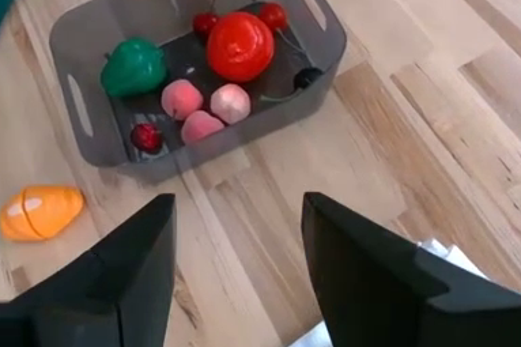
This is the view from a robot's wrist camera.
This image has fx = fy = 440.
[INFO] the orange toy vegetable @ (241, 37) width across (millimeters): 54
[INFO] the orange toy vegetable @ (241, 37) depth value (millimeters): 347
